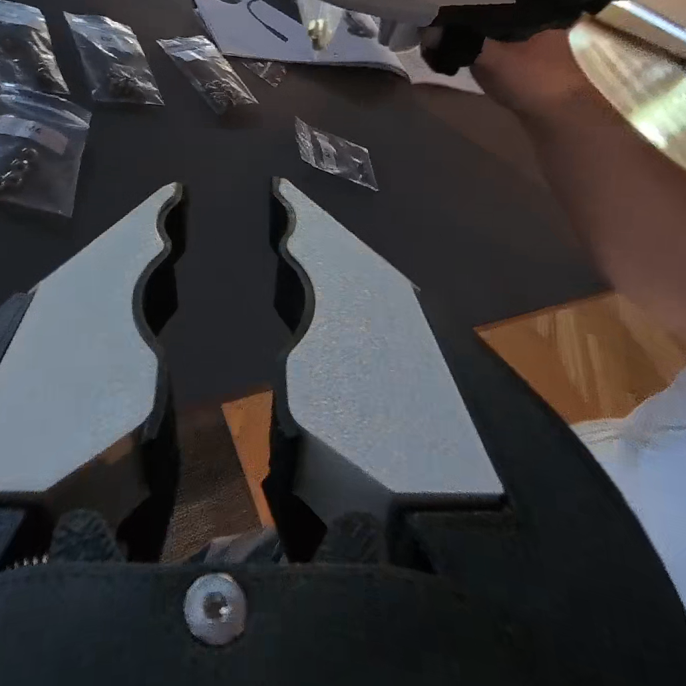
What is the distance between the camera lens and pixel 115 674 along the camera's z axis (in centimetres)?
5.0

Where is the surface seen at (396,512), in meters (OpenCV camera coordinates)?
(0.005, 0.019, 0.071)

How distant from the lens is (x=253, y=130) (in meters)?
0.297

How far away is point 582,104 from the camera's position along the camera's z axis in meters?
0.370

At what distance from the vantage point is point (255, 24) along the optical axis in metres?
0.344

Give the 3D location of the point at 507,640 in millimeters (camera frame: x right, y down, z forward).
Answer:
(13, 25, 58)

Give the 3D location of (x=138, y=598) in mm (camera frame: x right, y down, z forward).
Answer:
(-20, 24, 54)

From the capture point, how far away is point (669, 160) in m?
0.405

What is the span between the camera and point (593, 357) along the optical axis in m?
2.837

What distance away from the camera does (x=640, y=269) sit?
43.5 cm

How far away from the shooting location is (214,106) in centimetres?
28.2

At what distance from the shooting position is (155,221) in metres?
0.105
